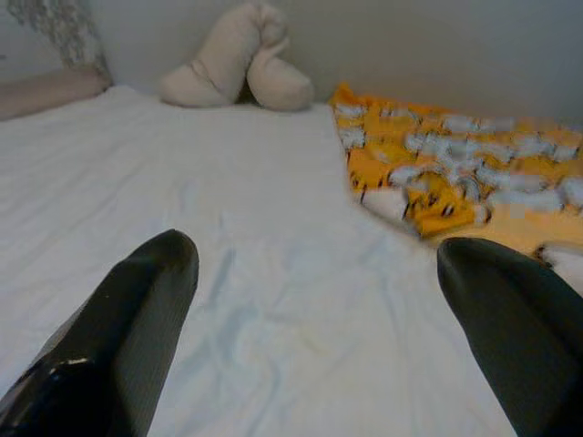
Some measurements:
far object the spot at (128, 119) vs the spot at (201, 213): the spot at (128, 119)
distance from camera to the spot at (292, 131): 92.3 centimeters
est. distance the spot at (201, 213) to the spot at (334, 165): 31.2 centimeters
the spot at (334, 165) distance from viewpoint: 73.4 centimeters
